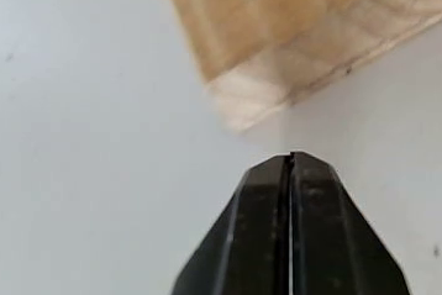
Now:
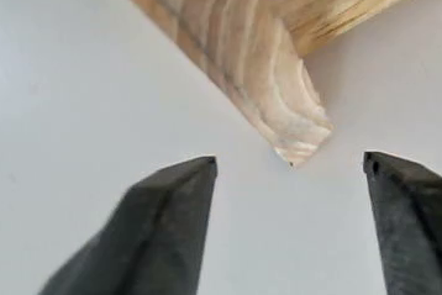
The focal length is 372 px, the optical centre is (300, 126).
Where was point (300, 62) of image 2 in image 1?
moved
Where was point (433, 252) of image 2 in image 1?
on the gripper
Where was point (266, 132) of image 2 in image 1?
moved
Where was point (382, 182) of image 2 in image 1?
on the gripper
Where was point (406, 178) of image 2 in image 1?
on the gripper
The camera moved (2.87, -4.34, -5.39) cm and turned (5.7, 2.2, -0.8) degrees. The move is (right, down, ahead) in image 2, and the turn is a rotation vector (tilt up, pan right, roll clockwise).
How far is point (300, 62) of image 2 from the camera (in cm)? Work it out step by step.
Match in image 1: it moved, so can't triangulate
Estimated depth ≈ 12.3 cm
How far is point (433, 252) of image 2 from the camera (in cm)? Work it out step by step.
Match in image 1: it moves with the camera, so can't triangulate
Estimated depth ≈ 6.1 cm
